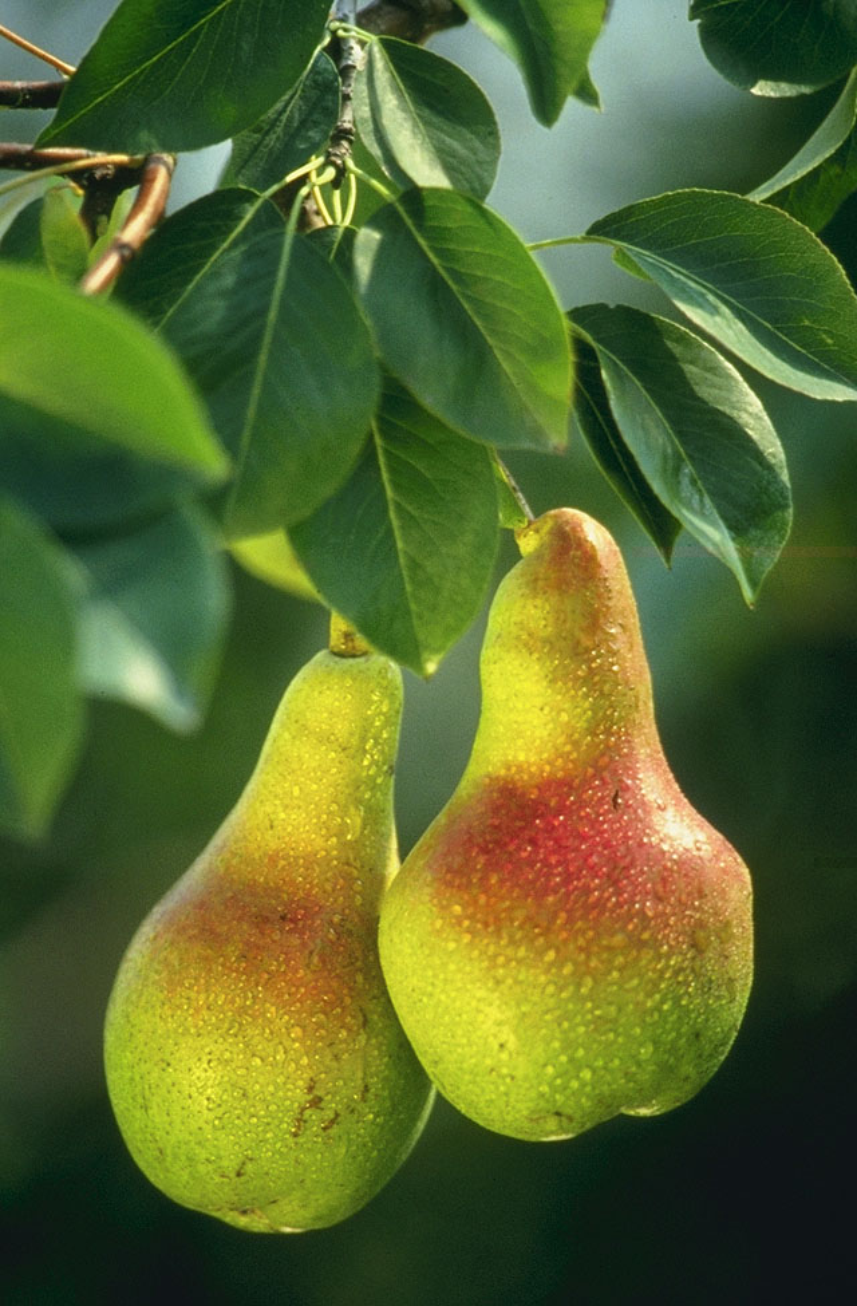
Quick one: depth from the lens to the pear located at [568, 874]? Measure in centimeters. 44.6 cm
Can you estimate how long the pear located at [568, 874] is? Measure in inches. 4.4 in
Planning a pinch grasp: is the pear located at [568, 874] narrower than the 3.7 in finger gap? Yep
